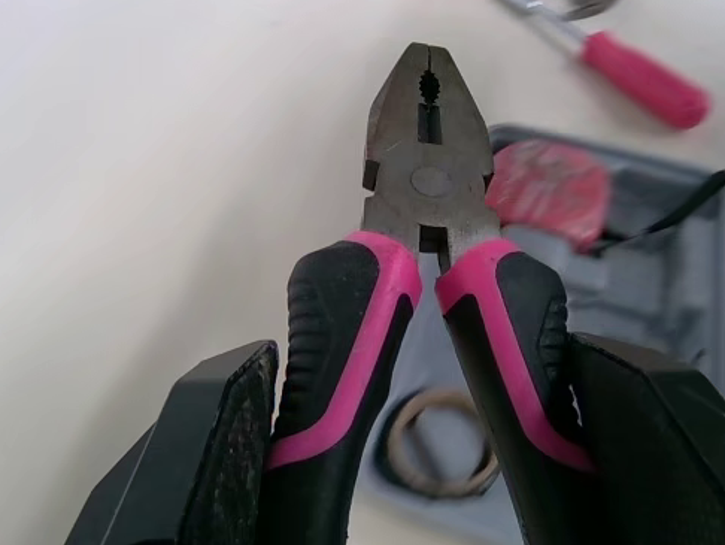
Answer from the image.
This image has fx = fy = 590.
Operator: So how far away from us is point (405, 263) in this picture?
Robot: about 9.9 cm
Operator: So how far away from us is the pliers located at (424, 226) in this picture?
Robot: about 11.4 cm
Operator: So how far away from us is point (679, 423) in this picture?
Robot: about 6.2 cm
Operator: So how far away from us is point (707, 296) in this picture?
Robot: about 22.6 cm
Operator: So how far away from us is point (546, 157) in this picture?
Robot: about 28.1 cm
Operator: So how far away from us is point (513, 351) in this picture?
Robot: about 8.9 cm
